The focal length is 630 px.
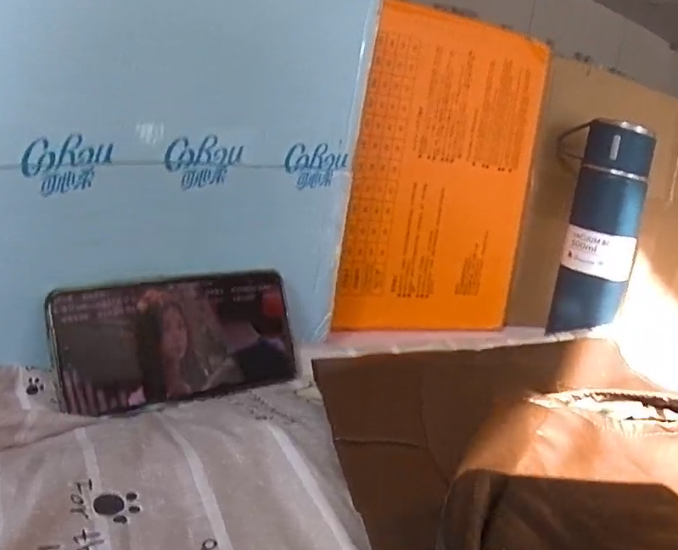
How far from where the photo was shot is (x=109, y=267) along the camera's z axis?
1.192ft

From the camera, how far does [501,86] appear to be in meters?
0.558

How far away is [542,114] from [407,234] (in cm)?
18.2

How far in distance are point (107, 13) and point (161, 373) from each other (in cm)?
21.3

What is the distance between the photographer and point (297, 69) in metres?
0.419

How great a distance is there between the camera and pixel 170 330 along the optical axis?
1.237ft

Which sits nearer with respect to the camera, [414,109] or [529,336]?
[414,109]

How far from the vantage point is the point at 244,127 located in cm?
40.4

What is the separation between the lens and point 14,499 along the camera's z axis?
22.8 cm

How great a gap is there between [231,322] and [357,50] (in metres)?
0.212

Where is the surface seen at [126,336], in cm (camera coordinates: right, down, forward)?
(-12.5, 3.1, 35.8)

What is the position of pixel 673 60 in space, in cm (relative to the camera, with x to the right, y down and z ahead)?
(323.0, -237.9, 563.8)

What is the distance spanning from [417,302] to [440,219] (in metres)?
0.079

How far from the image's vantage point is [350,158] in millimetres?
470

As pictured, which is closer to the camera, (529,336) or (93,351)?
(93,351)

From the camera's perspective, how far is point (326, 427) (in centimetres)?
32.1

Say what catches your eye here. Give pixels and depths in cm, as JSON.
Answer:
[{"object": "striped cartoon-print sheet", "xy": [127, 506], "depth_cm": 24.0}, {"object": "light blue box", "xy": [42, 125], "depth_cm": 31.9}, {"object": "orange box", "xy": [441, 184], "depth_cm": 56.2}, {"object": "blue flask", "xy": [598, 226], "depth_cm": 54.9}, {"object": "phone", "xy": [174, 341], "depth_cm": 37.7}]

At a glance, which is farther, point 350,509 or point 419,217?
point 419,217
